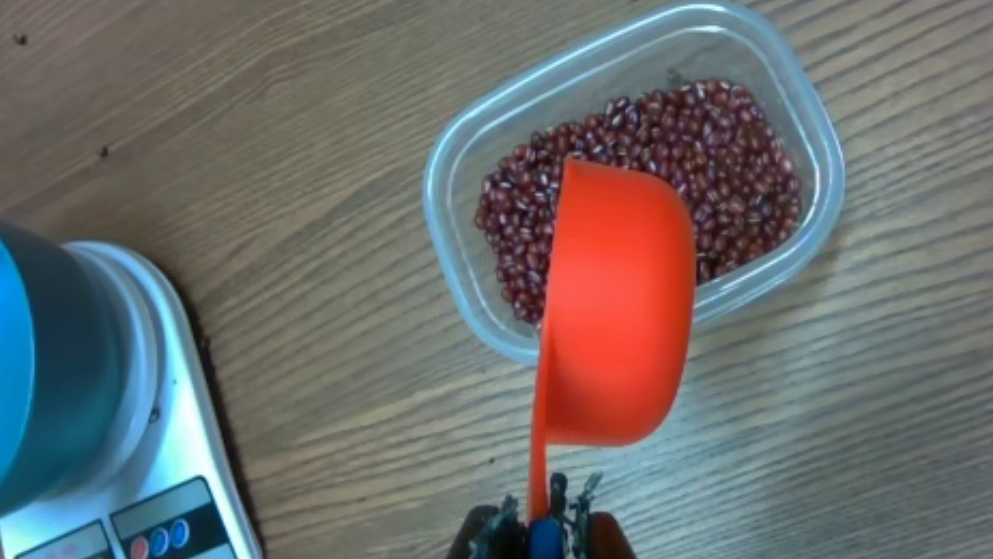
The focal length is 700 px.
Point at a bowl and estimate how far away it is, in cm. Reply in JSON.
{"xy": [703, 37], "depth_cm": 27.8}
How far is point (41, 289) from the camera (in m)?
0.311
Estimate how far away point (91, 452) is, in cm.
34.9
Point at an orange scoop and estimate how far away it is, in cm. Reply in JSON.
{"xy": [622, 274], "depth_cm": 12.5}
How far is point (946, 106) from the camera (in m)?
0.310
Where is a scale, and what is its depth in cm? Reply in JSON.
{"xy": [138, 529], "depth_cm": 37.6}
